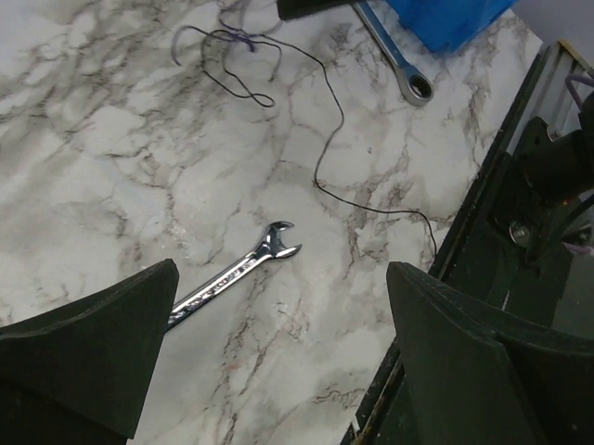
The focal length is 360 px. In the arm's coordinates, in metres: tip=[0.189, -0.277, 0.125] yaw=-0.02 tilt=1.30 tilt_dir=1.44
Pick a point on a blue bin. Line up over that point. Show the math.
Blue bin: pixel (444, 23)
Going straight down, the gripper lands at: (229, 315)
Gap right in the picture ~ 0.204 m
Gap up in the picture ~ 0.321 m
Picture right, in the arm's axes = (cos(yaw), sin(yaw)) = (cos(-0.02), sin(-0.02)) = (1.000, -0.020)
Picture up, in the arm's axes = (-sin(yaw), cos(yaw)) = (0.020, 1.000)
Move = gap right * picture right + gap up * picture up = 0.204 * (1.000, -0.020) + 0.321 * (0.020, 1.000) = (0.210, 0.317) m
Goal = tip + move = (0.189, -0.277) + (0.210, 0.317) = (0.399, 0.040) m
Distance to move = sqrt(0.210**2 + 0.317**2) = 0.380 m
Already lined up (within 0.02 m)? 0.380 >= 0.02, so no
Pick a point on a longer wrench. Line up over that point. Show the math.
Longer wrench: pixel (269, 249)
Going straight down, the gripper lands at: (229, 315)
Gap right in the picture ~ 0.025 m
Gap up in the picture ~ 0.048 m
Picture right, in the arm's axes = (cos(yaw), sin(yaw)) = (cos(-0.02), sin(-0.02)) = (1.000, -0.020)
Picture up, in the arm's axes = (-sin(yaw), cos(yaw)) = (0.020, 1.000)
Move = gap right * picture right + gap up * picture up = 0.025 * (1.000, -0.020) + 0.048 * (0.020, 1.000) = (0.026, 0.048) m
Goal = tip + move = (0.189, -0.277) + (0.026, 0.048) = (0.215, -0.229) m
Distance to move = sqrt(0.026**2 + 0.048**2) = 0.055 m
Already lined up (within 0.02 m)? 0.055 >= 0.02, so no
